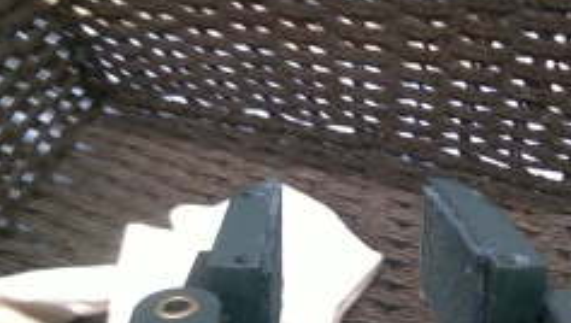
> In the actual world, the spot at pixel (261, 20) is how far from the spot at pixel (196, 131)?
Around 8.2 cm
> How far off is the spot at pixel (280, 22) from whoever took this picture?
Around 23.9 cm
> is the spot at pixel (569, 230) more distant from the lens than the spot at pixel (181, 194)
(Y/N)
N
